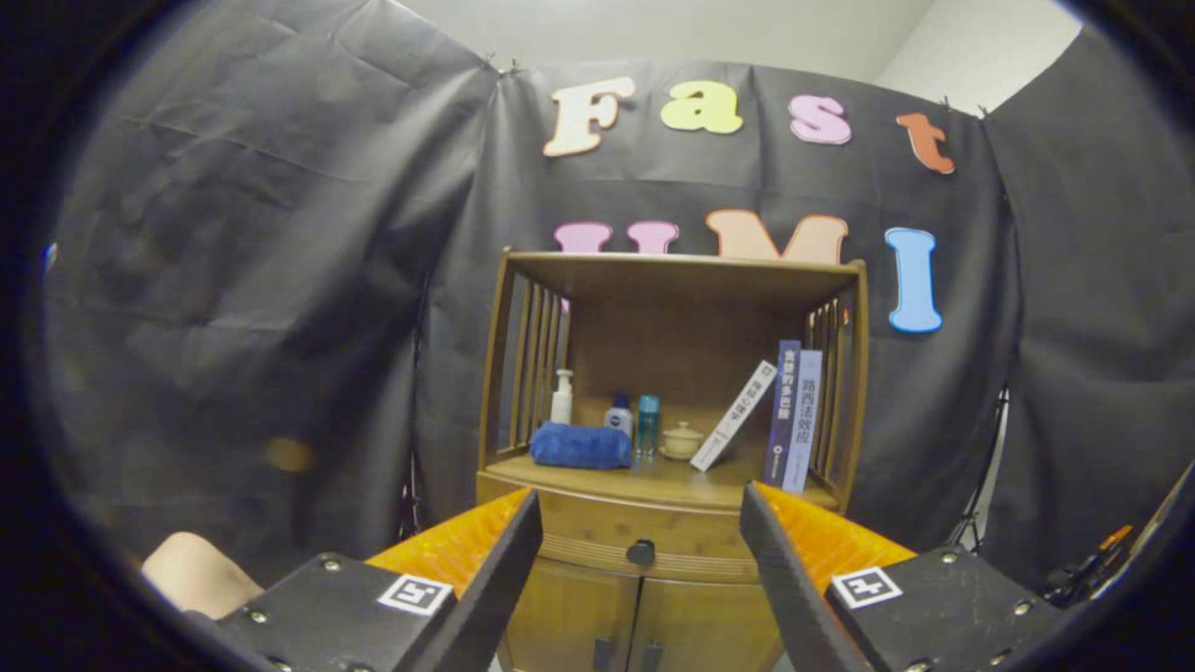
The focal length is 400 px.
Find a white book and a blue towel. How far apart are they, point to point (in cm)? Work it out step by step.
White book: pixel (713, 446), depth ~ 68.3 cm
Blue towel: pixel (566, 446), depth ~ 63.3 cm
Difference across the image ~ 25.2 cm
Depth difference = 68.3 - 63.3 = 5.0 cm
Straight-line distance = sqrt(difference across the image**2 + depth difference**2) = sqrt(25.2**2 + 5.0**2) = 25.7 cm
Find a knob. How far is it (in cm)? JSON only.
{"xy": [642, 553], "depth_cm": 46.4}
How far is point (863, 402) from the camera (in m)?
0.487
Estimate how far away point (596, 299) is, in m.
0.895
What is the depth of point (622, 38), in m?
1.256
